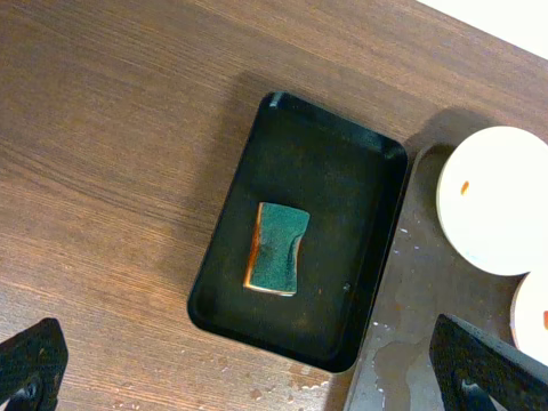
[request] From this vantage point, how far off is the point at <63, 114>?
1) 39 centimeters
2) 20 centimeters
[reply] 1
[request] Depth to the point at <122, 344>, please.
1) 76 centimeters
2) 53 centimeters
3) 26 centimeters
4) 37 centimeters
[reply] 4
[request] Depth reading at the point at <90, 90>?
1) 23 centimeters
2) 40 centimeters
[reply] 2
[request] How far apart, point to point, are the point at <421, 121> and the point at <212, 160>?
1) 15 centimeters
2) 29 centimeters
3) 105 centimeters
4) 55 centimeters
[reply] 2
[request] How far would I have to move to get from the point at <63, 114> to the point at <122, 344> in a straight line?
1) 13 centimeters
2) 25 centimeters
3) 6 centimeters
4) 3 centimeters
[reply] 2
